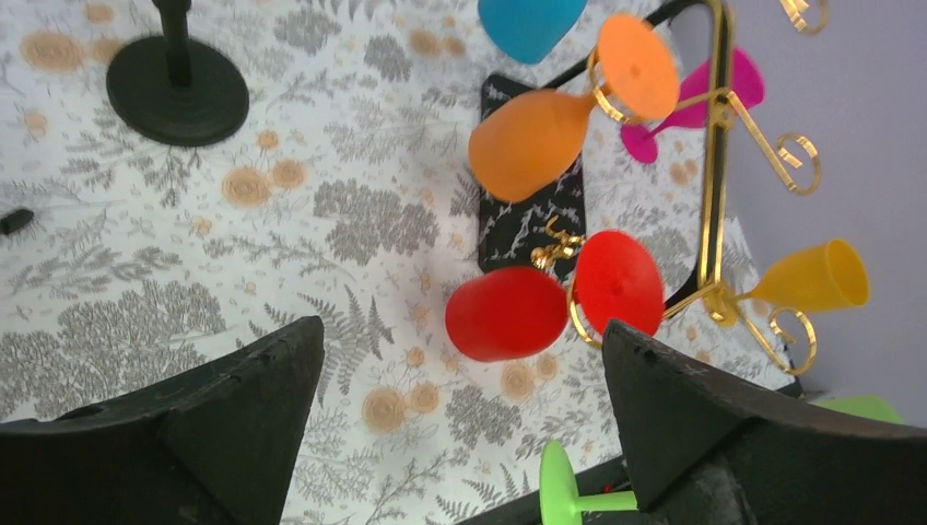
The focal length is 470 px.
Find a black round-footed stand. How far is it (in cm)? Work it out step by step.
Pixel: (175, 82)
Edges: (141, 39), (214, 143)
Apparent size = sqrt((214 - 141)**2 + (143 - 39)**2) = 127 px
Real size ~ 10.6 cm
Depth = focal length * real size / apparent size = 470 * 10.6 / 127 = 39.2 cm
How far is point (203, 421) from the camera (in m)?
0.082
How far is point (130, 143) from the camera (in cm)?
39.3
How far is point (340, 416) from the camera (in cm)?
40.8
